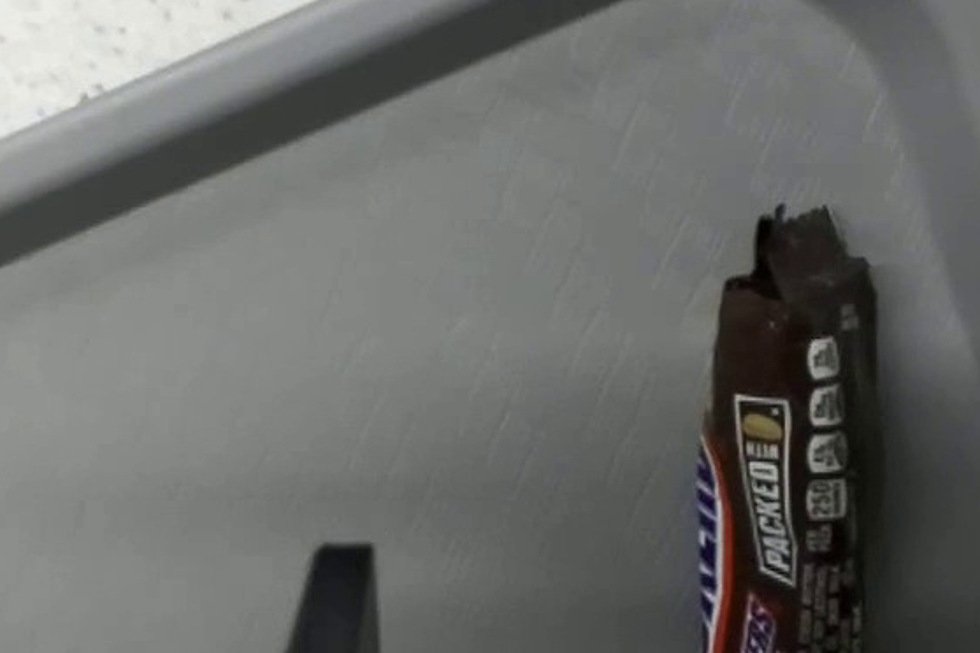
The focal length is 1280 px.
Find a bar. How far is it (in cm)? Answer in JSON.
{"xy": [801, 529], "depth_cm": 23.1}
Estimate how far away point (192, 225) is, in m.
0.25
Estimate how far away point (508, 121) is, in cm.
24.5
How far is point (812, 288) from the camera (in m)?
0.23
